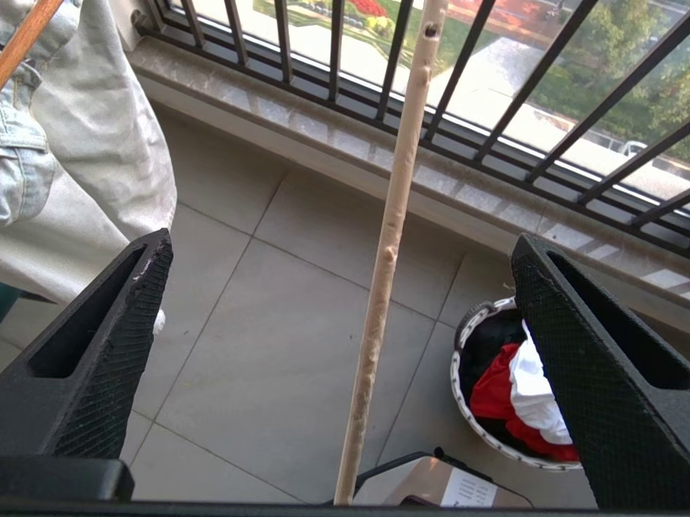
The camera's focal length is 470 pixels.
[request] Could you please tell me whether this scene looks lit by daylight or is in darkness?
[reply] Lit by daylight
[request] Distance of the surface at [262, 464] from the lens?
[reply] Estimated at 1.3 m.
[request] Say which is more distant from the camera: the surface at [165, 82] or the basket located at [458, 385].
[reply] the surface at [165, 82]
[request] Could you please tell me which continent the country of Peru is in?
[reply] South America
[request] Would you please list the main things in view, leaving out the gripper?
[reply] Long stick, metal railing, tiled floor, basket, clothes
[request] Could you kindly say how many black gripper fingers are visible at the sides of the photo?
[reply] Two black gripper fingers are visible.
